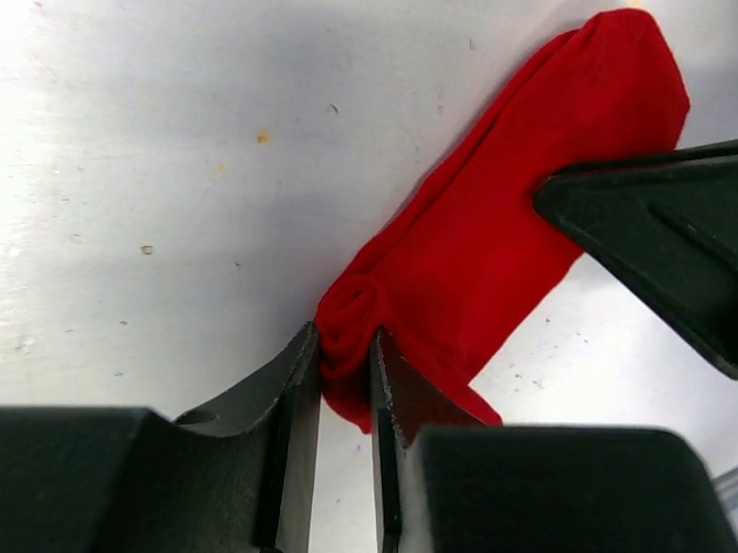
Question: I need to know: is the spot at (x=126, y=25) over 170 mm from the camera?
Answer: nope

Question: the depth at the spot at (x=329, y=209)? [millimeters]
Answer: approximately 143 mm

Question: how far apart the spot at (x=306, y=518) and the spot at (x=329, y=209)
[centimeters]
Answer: approximately 8.6 cm

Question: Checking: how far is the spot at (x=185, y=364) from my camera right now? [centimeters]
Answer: approximately 14.3 cm

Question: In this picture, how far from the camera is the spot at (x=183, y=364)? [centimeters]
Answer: approximately 14.2 cm

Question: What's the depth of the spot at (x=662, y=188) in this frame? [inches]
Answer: approximately 5.4 in

